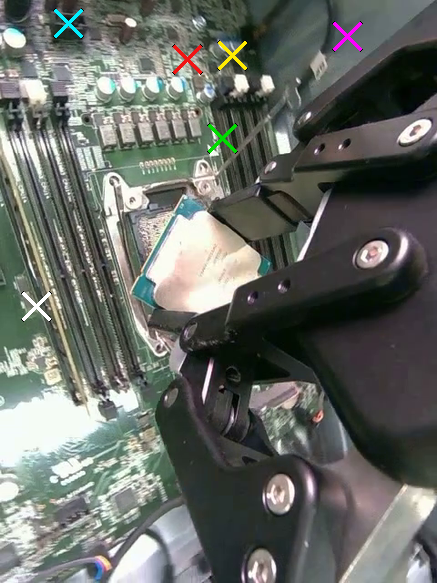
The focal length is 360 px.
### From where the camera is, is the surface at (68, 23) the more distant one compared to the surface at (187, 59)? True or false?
False.

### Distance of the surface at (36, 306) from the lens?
Around 6.8 inches.

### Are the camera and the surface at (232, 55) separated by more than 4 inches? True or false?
True.

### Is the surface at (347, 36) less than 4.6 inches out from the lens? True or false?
False.

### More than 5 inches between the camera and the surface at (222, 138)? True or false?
True.

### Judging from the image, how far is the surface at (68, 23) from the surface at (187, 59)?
Around 2.7 inches.

